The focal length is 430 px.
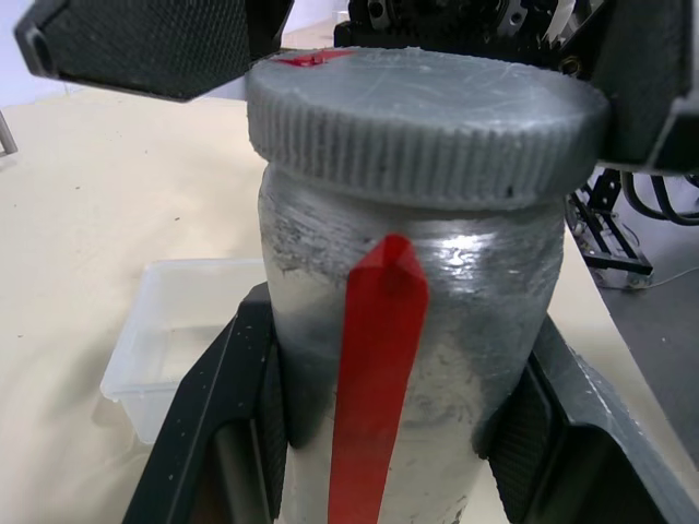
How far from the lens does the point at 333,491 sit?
7.3 centimetres

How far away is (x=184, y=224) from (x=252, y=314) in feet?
1.186

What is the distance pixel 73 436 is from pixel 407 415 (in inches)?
8.80

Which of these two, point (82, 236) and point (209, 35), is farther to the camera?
point (82, 236)

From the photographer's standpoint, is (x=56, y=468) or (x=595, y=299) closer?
(x=56, y=468)

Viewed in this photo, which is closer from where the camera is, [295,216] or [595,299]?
[295,216]

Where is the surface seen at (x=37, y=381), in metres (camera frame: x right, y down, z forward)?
(-0.178, 0.068, 0.243)

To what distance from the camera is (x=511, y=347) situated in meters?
0.061

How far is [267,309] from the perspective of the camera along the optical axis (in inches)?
2.95

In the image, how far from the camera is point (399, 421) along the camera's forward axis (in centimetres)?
6.4

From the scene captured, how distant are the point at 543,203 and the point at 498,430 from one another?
0.041m

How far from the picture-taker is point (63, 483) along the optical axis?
197mm

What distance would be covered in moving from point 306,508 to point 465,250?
0.199ft

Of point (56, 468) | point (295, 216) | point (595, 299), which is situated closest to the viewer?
point (295, 216)

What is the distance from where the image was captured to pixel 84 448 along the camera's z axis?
8.31 inches

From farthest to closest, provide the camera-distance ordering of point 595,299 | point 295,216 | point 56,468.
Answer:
point 595,299 → point 56,468 → point 295,216

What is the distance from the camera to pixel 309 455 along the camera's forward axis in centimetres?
7.4

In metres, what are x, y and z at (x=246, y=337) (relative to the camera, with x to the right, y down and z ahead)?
(-0.017, 0.012, 0.070)

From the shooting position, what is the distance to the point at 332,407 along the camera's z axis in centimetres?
6.6

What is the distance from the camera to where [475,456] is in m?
0.074

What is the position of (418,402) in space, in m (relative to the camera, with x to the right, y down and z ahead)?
(0.010, 0.020, 0.062)

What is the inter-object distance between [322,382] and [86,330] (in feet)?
0.889

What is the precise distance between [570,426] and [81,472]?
227 mm
